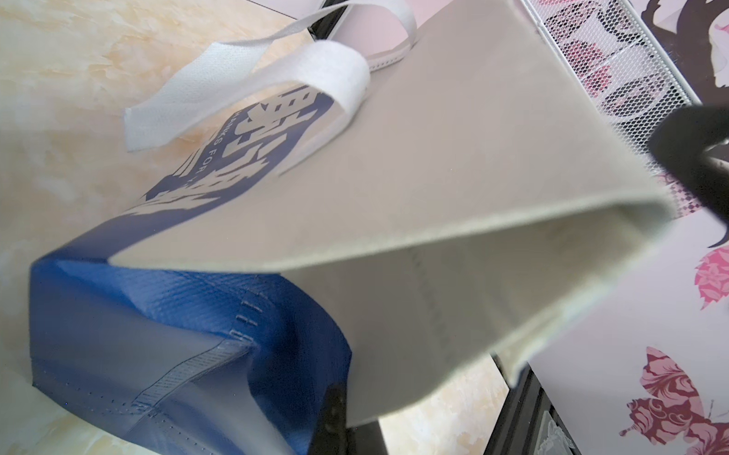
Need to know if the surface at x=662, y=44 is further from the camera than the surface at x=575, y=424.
no
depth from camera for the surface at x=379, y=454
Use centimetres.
6.6
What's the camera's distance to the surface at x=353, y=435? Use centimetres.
6.9
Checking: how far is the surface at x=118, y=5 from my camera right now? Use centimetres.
31.2
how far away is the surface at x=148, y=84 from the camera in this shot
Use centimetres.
29.4
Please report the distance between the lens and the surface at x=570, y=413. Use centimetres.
52.9
